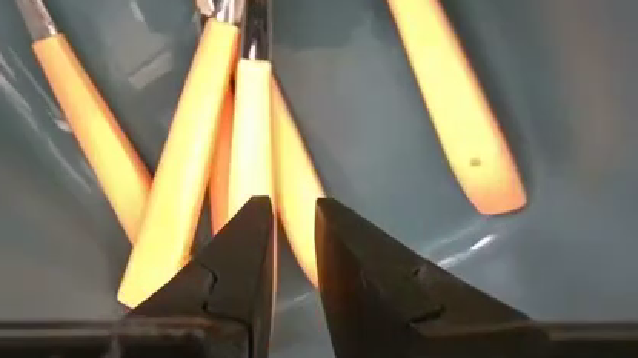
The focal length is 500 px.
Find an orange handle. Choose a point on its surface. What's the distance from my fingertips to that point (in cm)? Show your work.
Where the fingertips would meet: pixel (295, 217), depth: about 11.0 cm
Orange handle: pixel (468, 131), depth: about 16.4 cm
Forward = object depth - fingertip depth = 16.4 - 11.0 = 5.4 cm
Right of the fingertips: about 6.2 cm
Down from the fingertips: about -1.9 cm
Total distance = sqrt(forward^2 + right^2 + down^2) = sqrt(5.4^2 + 6.2^2 + (-1.9)^2) = 8.4 cm
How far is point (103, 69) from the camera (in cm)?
17.1
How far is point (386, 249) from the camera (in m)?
0.078
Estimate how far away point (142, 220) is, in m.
0.169
